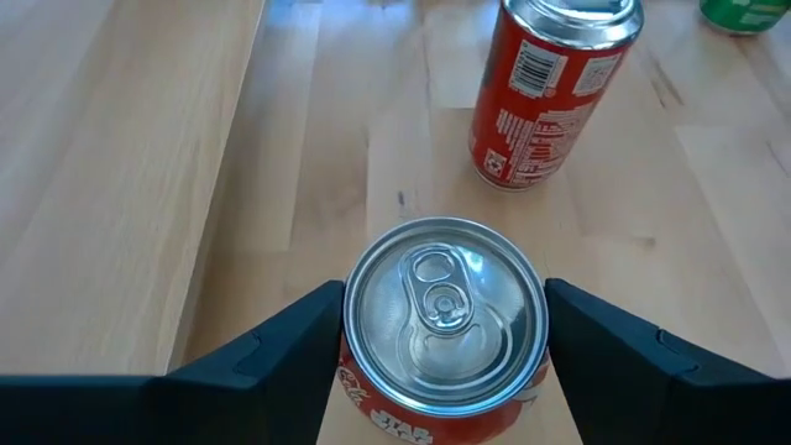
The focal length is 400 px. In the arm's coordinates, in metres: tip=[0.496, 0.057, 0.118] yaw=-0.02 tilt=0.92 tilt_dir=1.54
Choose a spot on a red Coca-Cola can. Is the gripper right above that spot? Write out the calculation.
Red Coca-Cola can: pixel (445, 333)
Where the gripper would land: (436, 296)
Gap right in the picture ≈ 0.001 m
Gap up in the picture ≈ -0.012 m
Picture right, in the arm's axes = (cos(yaw), sin(yaw)) = (cos(-0.02), sin(-0.02)) = (1.000, -0.020)
Picture up, in the arm's axes = (-sin(yaw), cos(yaw)) = (0.020, 1.000)
Move = gap right · picture right + gap up · picture up = 0.001 · (1.000, -0.020) + (-0.012) · (0.020, 1.000) = (0.001, -0.012) m
New position = tip + move = (0.496, 0.057) + (0.001, -0.012) = (0.497, 0.045) m
Length of the move = √(0.001² + (-0.012)²) = 0.012 m
Lined up (within 0.02 m)? 0.012 < 0.02, so yes
